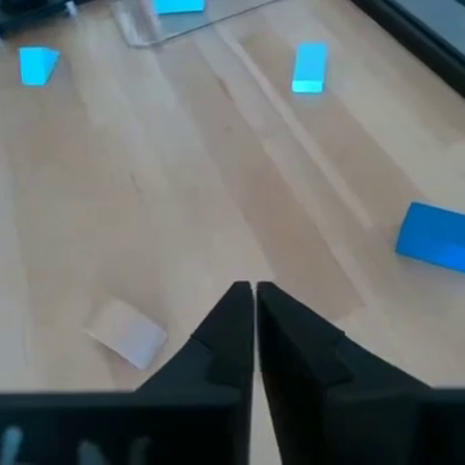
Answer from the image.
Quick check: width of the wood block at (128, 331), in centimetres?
3 centimetres
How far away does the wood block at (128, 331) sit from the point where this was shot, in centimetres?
30 centimetres
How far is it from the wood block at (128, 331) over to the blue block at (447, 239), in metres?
0.23 metres
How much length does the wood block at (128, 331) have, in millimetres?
55 millimetres
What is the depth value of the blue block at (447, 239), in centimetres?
30 centimetres
